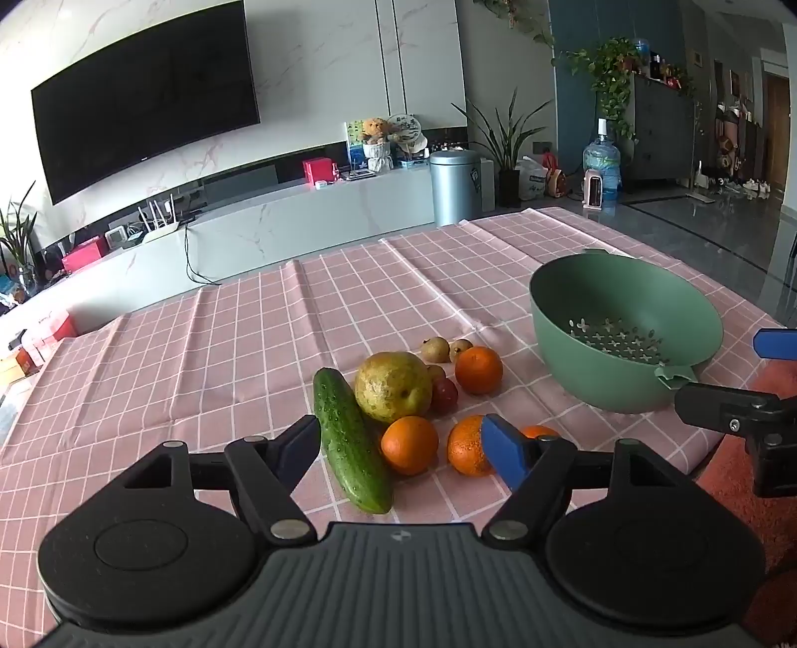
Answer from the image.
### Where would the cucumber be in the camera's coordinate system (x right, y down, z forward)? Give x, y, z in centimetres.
(-3.5, 7.6, 25.7)

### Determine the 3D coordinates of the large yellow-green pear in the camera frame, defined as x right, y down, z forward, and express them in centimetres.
(-0.5, 4.0, 27.1)

